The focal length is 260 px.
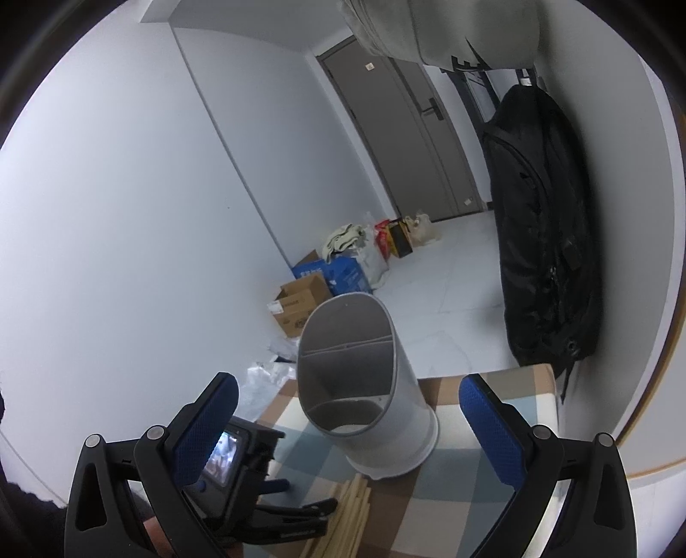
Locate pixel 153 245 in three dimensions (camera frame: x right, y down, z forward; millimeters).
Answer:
(-822, -218, 857)

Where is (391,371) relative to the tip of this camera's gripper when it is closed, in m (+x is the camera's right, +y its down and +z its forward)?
(0.036, 0.031, 0.106)

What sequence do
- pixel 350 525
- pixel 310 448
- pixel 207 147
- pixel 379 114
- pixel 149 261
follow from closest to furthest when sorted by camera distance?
1. pixel 350 525
2. pixel 310 448
3. pixel 149 261
4. pixel 207 147
5. pixel 379 114

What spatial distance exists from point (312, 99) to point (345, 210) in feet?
3.573

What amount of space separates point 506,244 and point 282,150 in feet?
5.378

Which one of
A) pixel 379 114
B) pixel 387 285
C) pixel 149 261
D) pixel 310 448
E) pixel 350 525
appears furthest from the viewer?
pixel 379 114

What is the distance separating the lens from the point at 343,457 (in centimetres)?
29.3

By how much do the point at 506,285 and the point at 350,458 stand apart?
304mm

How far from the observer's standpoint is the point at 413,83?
1.643 meters

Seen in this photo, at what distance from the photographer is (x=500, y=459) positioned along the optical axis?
6.6 centimetres

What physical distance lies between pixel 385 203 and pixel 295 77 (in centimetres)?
150.5

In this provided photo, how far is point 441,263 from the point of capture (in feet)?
5.193

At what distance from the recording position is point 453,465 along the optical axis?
221mm

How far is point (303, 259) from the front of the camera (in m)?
1.561

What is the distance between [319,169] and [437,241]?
1.041 metres

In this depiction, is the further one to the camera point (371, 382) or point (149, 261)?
point (149, 261)

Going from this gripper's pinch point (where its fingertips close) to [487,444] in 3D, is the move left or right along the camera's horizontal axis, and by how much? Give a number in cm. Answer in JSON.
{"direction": "right", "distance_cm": 4.9}

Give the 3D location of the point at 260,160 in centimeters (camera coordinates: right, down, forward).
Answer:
(-53.9, -81.7, 135.1)

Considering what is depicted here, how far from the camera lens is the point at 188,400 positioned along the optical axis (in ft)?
2.966

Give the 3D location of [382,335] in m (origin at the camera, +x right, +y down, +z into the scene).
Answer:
(0.029, 0.034, 0.242)

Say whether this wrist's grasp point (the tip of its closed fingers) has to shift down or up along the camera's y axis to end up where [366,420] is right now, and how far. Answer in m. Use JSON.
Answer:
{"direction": "down", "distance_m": 0.071}

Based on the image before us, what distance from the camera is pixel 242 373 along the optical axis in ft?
3.723

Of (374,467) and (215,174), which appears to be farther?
(215,174)

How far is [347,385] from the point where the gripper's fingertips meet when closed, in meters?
0.147

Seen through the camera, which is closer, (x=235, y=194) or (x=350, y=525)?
(x=350, y=525)

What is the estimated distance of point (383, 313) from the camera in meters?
0.231

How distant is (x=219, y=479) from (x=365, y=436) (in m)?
0.127
